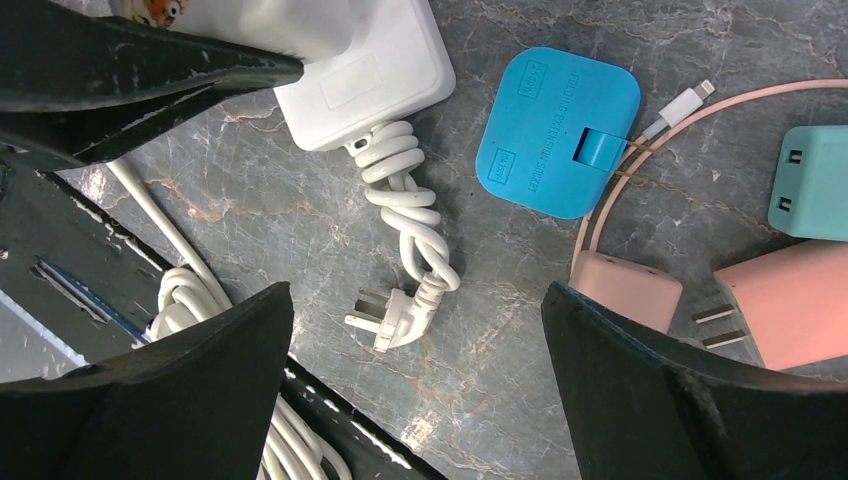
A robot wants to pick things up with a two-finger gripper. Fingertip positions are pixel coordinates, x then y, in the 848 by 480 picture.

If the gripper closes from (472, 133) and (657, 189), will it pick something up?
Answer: Yes

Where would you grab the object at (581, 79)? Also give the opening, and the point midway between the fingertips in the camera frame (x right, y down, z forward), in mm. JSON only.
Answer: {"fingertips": [[523, 217], [608, 47]], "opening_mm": 80, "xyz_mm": [63, -46, 192]}

